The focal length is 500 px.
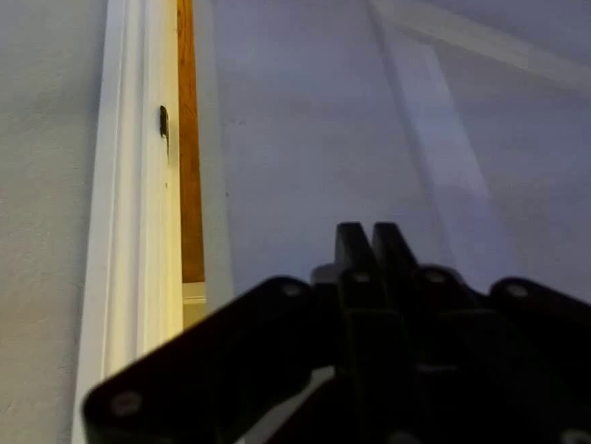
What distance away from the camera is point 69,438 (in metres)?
0.076

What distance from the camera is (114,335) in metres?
0.410

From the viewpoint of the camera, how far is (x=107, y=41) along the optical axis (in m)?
0.588

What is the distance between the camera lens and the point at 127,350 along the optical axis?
40.7cm

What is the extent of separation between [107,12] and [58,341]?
1.377 ft

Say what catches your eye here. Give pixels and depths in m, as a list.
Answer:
- dark plate (164, 122): 0.548 m

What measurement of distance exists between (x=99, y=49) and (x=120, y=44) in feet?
0.105

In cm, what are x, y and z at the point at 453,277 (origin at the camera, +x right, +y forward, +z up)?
(4.1, 13.0, -1.4)

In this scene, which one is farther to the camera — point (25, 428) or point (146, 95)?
point (146, 95)

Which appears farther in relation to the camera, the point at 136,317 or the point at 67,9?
the point at 67,9

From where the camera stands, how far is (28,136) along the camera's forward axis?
20.55 inches

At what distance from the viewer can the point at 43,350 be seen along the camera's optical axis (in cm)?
41.2

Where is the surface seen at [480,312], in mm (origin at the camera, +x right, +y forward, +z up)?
(39, 107, -19)

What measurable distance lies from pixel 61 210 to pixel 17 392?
0.565ft

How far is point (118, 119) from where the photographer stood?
0.523m

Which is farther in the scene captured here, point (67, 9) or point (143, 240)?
point (67, 9)

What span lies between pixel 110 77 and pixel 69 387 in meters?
0.336

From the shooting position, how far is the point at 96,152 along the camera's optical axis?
50.0 centimetres
